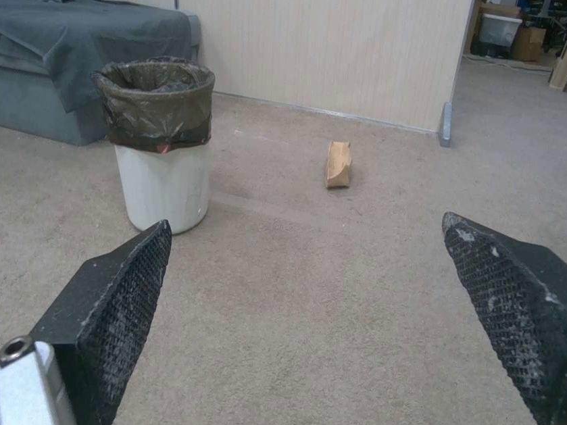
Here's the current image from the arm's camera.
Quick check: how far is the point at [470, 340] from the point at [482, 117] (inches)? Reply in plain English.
The estimated distance from the point at [482, 117] to the point at [470, 340] is 56.0 in.
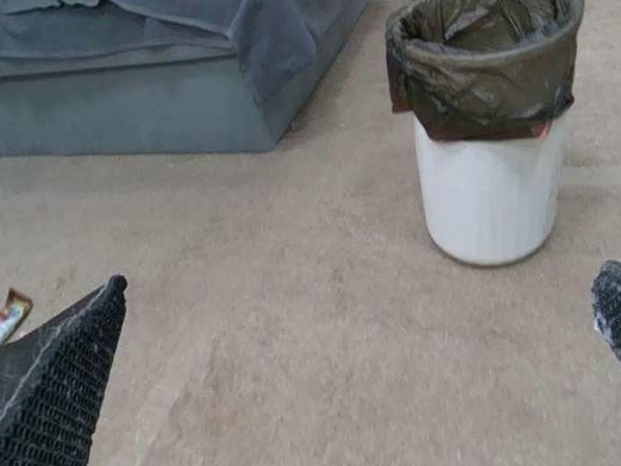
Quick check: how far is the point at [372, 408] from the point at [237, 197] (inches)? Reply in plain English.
The estimated distance from the point at [237, 197] to the point at [372, 408] is 18.8 in.
